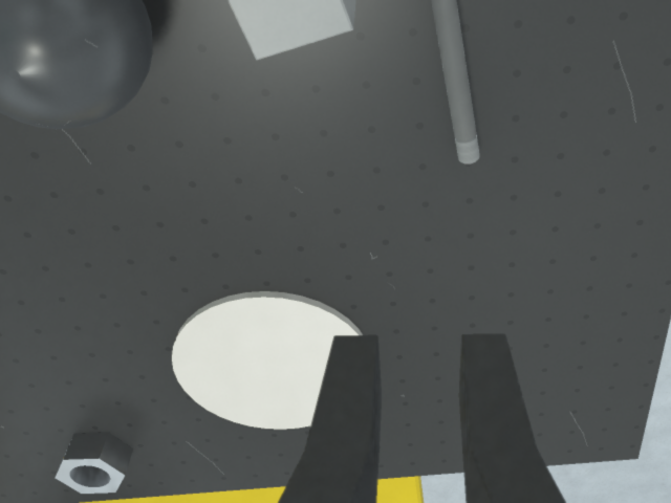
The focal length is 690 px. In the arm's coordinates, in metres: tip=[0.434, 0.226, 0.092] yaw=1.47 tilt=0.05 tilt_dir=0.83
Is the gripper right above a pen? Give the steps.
Pen: at (456, 79)
Spot straight below the gripper: (400, 15)
Error right in the picture ≈ 0.019 m
Error up in the picture ≈ -0.020 m
Picture right, in the arm's axes = (cos(yaw), sin(yaw)) = (cos(1.47), sin(1.47)) = (0.101, 0.995)
Picture up, in the arm's axes = (-sin(yaw), cos(yaw)) = (-0.995, 0.101)
Move = error right × picture right + error up × picture up = 0.019 × (0.101, 0.995) + (-0.020) × (-0.995, 0.101) = (0.022, 0.017) m
New position = tip + move = (0.434, 0.226) + (0.022, 0.017) = (0.456, 0.243) m
Length of the move = √(0.022² + 0.017²) = 0.028 m
Lined up (within 0.02 m)? 0.028 ≥ 0.02, so no
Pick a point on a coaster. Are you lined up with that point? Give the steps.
Coaster: at (258, 356)
Spot straight below the gripper: (400, 15)
Error right in the picture ≈ -0.074 m
Error up in the picture ≈ -0.167 m
Picture right, in the arm's axes = (cos(yaw), sin(yaw)) = (cos(1.47), sin(1.47)) = (0.101, 0.995)
Picture up, in the arm's axes = (-sin(yaw), cos(yaw)) = (-0.995, 0.101)
Move = error right × picture right + error up × picture up = -0.074 × (0.101, 0.995) + (-0.167) × (-0.995, 0.101) = (0.159, -0.090) m
New position = tip + move = (0.434, 0.226) + (0.159, -0.090) = (0.593, 0.136) m
Length of the move = √(0.159² + (-0.090)²) = 0.183 m
Lined up (within 0.02 m)? 0.183 ≥ 0.02, so no
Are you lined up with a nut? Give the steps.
Nut: at (96, 455)
Spot straight below the gripper: (400, 15)
Error right in the picture ≈ -0.165 m
Error up in the picture ≈ -0.228 m
Picture right, in the arm's axes = (cos(yaw), sin(yaw)) = (cos(1.47), sin(1.47)) = (0.101, 0.995)
Picture up, in the arm's axes = (-sin(yaw), cos(yaw)) = (-0.995, 0.101)
Move = error right × picture right + error up × picture up = -0.165 × (0.101, 0.995) + (-0.228) × (-0.995, 0.101) = (0.210, -0.187) m
New position = tip + move = (0.434, 0.226) + (0.210, -0.187) = (0.644, 0.039) m
Length of the move = √(0.210² + (-0.187)²) = 0.281 m
Lined up (within 0.02 m)? 0.281 ≥ 0.02, so no
